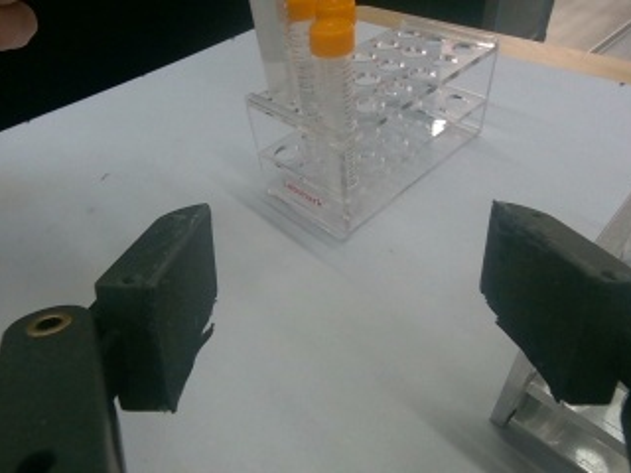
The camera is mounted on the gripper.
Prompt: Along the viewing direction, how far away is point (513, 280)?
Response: 9.0 centimeters

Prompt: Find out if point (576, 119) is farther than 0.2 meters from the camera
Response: yes

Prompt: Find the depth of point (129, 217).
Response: 29.8 centimeters

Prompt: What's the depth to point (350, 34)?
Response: 19.1 centimeters

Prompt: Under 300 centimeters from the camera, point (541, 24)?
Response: yes

